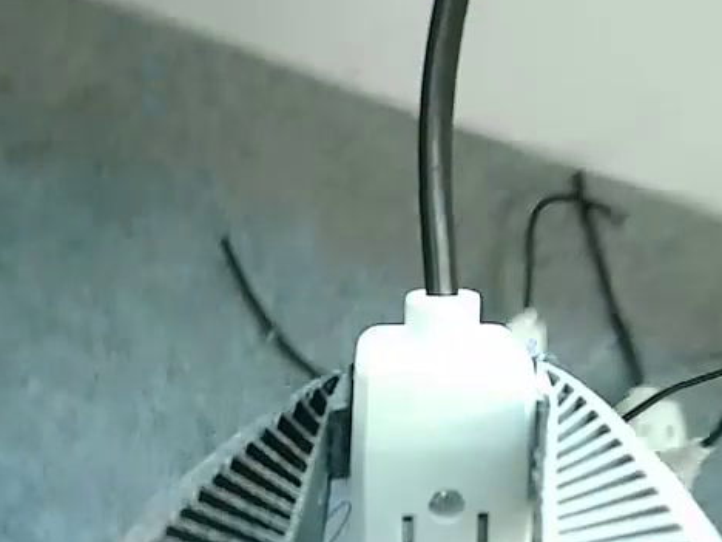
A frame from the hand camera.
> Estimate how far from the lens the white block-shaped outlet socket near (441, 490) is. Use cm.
11.2 centimeters
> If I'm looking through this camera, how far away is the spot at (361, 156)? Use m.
0.386 meters
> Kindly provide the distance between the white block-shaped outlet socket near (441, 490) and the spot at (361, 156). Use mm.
291 millimeters
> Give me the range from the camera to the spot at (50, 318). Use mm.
333 millimeters
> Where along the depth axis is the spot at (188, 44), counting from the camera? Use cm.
40.6 centimeters
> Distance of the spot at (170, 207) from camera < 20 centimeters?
No
